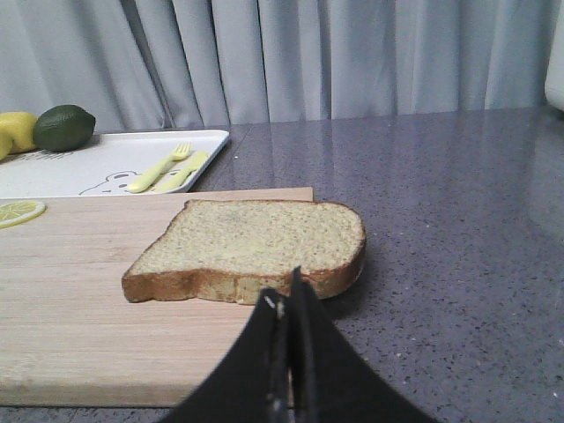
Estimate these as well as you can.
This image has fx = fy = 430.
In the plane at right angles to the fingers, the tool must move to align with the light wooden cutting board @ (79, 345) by 109 mm to the left and 81 mm down.
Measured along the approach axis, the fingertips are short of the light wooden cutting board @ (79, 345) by 90 mm.
